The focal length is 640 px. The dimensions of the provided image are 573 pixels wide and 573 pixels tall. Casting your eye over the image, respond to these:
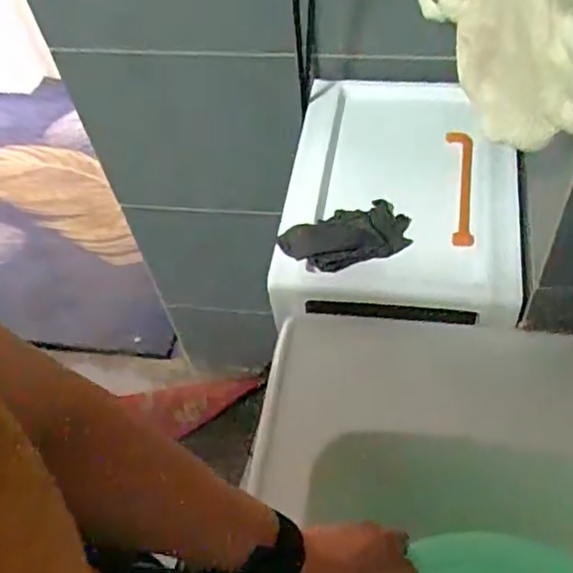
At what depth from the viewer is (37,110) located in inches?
82.56

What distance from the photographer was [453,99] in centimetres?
79.4

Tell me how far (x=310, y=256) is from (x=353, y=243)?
0.050 m

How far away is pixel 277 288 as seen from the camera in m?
0.660

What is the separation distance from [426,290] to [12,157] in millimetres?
1729

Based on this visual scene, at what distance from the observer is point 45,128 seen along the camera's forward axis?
2.151m

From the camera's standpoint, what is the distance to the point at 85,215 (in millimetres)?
1817

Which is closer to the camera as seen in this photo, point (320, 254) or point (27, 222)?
point (320, 254)

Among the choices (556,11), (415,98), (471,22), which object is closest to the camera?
(556,11)

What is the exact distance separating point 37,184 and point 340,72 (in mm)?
1243

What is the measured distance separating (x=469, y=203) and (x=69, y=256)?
128.9cm

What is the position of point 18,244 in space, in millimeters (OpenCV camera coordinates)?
(-705, -109, 1749)

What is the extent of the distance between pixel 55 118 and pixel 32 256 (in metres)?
0.594

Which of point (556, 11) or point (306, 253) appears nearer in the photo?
point (556, 11)

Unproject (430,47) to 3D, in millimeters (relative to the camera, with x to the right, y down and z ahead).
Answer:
(187, -308, 826)

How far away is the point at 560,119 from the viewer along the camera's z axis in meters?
0.443

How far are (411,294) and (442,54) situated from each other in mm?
374

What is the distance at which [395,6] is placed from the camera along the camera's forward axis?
0.742 metres

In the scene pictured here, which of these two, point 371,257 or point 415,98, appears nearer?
point 371,257

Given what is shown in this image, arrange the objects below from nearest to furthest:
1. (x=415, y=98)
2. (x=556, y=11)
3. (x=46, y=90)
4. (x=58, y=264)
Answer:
(x=556, y=11) → (x=415, y=98) → (x=58, y=264) → (x=46, y=90)

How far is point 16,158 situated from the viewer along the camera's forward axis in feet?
6.626

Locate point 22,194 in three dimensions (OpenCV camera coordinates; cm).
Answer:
(-72.5, -25.1, 183.1)

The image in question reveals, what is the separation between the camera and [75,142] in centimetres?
208.0
